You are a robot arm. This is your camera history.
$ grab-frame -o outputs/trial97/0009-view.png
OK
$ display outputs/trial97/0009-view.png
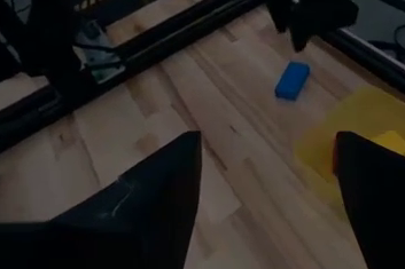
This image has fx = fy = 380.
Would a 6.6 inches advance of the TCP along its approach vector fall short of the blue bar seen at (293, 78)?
Yes.
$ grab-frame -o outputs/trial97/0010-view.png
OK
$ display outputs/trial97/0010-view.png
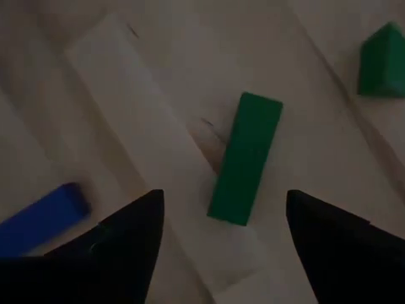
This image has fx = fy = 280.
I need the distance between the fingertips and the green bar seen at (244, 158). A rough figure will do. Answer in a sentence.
That's about 2 inches.
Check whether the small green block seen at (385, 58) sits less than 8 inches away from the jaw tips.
Yes.
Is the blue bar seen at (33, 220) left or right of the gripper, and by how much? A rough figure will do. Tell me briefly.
Estimate: 5 inches to the left.
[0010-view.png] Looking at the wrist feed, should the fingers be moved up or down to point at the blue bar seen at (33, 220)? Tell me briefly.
Down, as the camera sees it.
